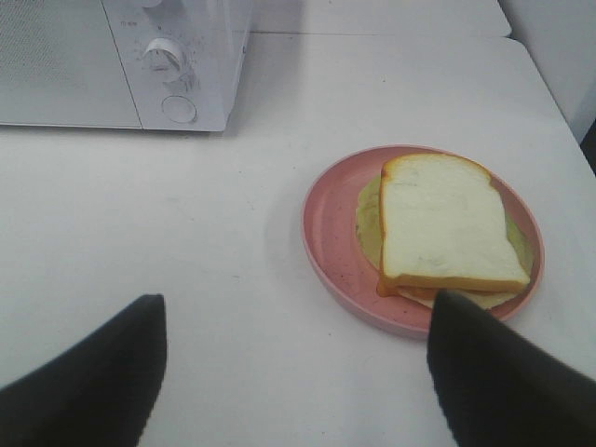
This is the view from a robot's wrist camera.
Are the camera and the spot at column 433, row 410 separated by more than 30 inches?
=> No
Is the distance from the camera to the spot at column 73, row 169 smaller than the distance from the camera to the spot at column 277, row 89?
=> Yes
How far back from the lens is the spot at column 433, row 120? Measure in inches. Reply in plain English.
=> 21.9 inches.
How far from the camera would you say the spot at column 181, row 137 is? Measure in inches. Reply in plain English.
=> Approximately 21.1 inches.
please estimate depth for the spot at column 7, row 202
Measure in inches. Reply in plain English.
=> Looks like 18.6 inches.
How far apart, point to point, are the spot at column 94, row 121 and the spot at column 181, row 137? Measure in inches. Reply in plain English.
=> 3.7 inches
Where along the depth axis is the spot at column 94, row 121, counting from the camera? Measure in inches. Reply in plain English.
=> 20.3 inches from the camera.
